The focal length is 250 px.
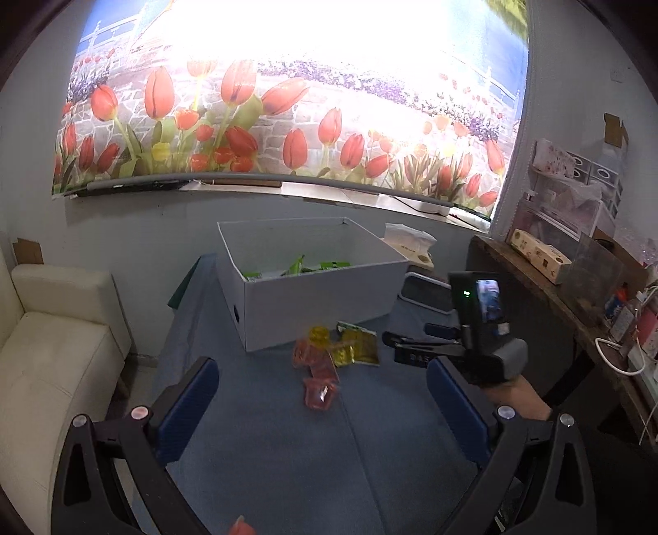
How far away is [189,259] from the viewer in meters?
0.659

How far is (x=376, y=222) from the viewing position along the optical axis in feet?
2.325

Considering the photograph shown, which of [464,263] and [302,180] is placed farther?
[464,263]

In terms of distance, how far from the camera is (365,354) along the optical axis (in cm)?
37.6

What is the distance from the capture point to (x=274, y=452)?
229mm

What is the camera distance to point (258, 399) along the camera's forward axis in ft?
0.933

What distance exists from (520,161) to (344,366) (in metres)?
0.932

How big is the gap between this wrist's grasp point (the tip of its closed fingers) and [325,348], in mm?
224

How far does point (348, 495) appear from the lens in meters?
0.197

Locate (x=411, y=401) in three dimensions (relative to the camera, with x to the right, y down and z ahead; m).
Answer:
(0.124, 0.165, 0.317)

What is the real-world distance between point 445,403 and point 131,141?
726 millimetres

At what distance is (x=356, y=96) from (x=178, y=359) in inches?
25.89

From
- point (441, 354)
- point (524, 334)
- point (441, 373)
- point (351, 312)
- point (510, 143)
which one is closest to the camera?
point (441, 373)

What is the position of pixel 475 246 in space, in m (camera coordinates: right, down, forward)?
(0.557, -0.140, 0.811)

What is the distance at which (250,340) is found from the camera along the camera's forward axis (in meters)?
0.335

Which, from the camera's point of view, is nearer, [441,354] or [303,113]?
[441,354]

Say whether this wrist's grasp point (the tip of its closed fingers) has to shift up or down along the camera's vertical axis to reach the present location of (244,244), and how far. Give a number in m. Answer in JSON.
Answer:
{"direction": "up", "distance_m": 0.114}

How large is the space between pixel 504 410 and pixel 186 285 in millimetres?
716

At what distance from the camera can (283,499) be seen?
18.4 cm

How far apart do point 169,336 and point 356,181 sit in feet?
1.854

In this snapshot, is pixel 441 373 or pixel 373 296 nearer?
pixel 441 373

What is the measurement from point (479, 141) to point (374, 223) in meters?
0.477

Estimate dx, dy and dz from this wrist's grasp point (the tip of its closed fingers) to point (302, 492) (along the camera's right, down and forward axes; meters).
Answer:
(-0.022, 0.179, 0.063)

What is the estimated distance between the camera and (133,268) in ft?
2.063

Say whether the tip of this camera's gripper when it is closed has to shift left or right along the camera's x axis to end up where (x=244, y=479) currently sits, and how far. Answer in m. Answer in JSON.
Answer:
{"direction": "left", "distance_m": 0.082}

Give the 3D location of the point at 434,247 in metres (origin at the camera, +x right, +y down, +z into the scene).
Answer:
(0.371, -0.125, 0.789)

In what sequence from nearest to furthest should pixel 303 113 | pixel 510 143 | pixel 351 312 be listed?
pixel 351 312, pixel 303 113, pixel 510 143
